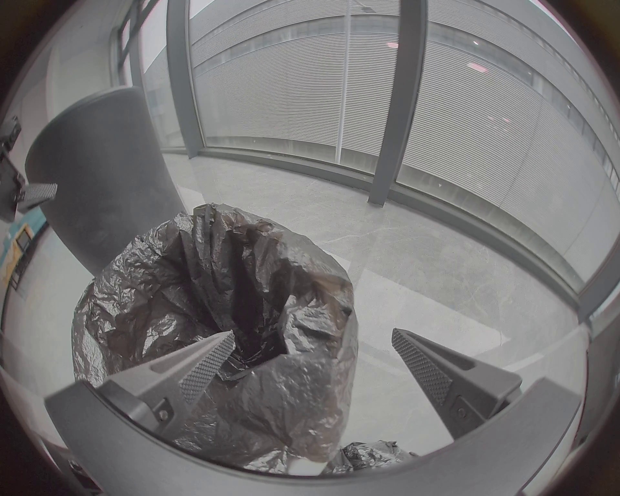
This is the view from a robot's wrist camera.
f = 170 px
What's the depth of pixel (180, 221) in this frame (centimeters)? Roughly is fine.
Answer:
It's about 14 cm away.
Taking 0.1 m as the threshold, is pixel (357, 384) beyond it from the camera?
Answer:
yes
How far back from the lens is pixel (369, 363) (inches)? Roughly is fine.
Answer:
Maybe 11 in.
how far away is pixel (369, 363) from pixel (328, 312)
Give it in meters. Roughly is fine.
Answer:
roughly 0.27 m
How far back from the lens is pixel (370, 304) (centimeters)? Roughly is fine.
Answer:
Pixel (370, 304) sits about 35 cm away.
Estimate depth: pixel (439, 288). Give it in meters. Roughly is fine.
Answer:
Its depth is about 0.36 m.
